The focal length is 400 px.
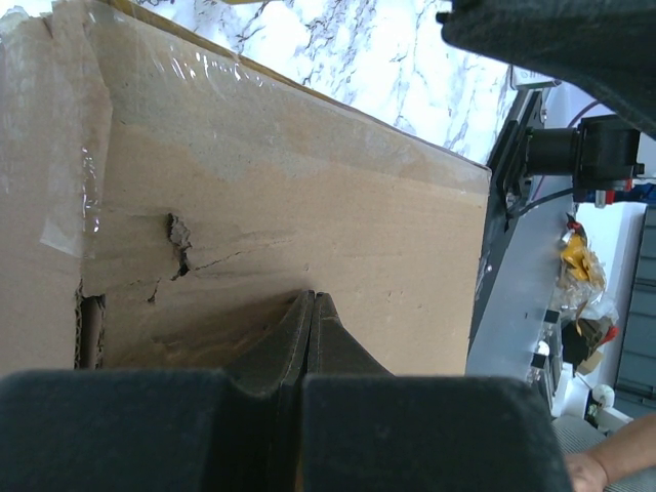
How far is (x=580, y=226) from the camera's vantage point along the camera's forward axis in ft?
3.111

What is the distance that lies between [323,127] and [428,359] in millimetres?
162

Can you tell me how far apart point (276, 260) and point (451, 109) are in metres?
0.293

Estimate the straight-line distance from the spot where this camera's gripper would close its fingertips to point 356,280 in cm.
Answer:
3.0

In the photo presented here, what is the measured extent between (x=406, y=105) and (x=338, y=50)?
3.39 inches

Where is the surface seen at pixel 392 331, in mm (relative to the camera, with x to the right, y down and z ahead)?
(31, 41, 204)

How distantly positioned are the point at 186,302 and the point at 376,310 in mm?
101

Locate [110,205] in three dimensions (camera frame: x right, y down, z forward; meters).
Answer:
(-0.049, -0.010, 0.089)

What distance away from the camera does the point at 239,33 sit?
17.8 centimetres

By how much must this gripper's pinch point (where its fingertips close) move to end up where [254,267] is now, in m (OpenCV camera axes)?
(-0.018, -0.014, -0.021)

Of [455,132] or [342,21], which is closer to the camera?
[342,21]

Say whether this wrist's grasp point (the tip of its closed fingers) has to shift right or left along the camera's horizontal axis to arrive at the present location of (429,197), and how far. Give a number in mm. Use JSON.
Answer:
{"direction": "right", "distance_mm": 59}

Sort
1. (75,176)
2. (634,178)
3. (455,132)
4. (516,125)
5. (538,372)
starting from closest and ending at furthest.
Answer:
(75,176), (455,132), (634,178), (516,125), (538,372)

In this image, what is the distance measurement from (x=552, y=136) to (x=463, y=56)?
0.223m

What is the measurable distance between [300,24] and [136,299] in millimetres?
171

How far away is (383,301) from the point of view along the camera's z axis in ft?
0.632

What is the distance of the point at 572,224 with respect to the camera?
94.2 centimetres

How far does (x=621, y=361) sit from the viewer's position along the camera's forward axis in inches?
90.30

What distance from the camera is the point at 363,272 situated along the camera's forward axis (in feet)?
0.576

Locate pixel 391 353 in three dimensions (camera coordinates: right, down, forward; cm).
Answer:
(3.1, 5.2, 20.6)

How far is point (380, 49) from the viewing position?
26.5 centimetres

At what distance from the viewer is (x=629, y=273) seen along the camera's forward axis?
229.6cm

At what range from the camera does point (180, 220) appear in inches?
4.13

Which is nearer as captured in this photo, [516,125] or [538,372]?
[516,125]

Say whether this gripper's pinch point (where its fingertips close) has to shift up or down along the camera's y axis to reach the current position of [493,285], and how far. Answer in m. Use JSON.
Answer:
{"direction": "down", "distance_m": 0.027}

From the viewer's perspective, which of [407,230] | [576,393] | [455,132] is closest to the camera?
[407,230]

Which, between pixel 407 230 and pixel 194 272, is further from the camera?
pixel 407 230
